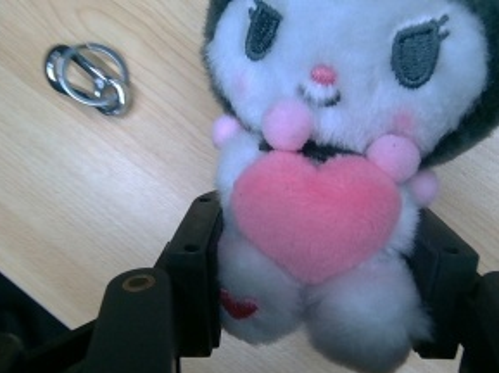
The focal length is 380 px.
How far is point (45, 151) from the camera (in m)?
0.193
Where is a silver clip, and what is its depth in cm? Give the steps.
Location: (107, 97)
Edge pixels: (49, 53), (129, 91)
Span in the image = √((129 − 49)² + (91 − 53)²) = 89 px
True span ≈ 4.5 cm
Distance from the camera = focal length × true span / span in the image = 380 × 4.5 / 89 = 19.2 cm
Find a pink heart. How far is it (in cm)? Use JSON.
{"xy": [316, 211], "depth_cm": 5.8}
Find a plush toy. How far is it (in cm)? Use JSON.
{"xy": [365, 85], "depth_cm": 5.9}
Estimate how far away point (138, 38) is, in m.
0.183
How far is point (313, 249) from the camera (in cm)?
5.9
